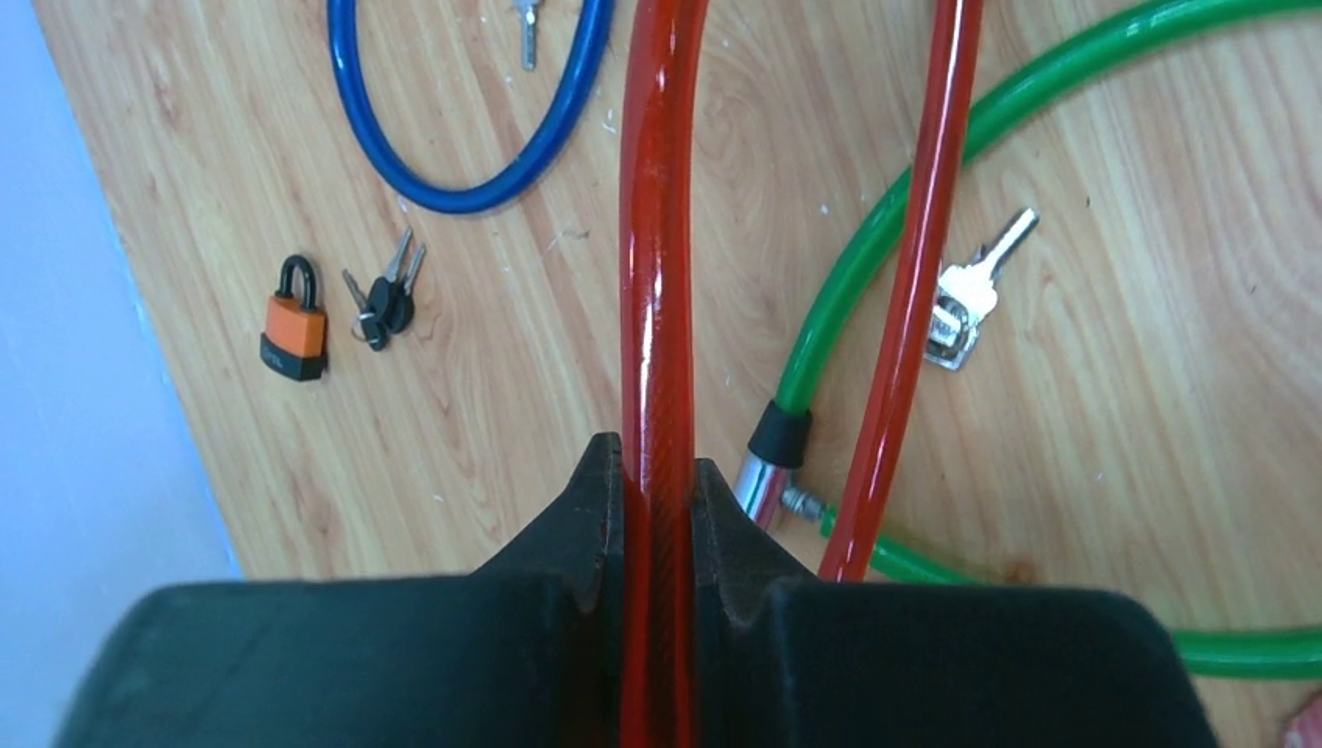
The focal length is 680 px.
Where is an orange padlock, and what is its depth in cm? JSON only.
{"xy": [295, 320], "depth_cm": 40.1}
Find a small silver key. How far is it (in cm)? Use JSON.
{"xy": [965, 284], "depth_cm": 21.3}
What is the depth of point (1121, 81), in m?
0.18
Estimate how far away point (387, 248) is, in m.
0.37
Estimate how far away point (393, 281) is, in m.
0.36
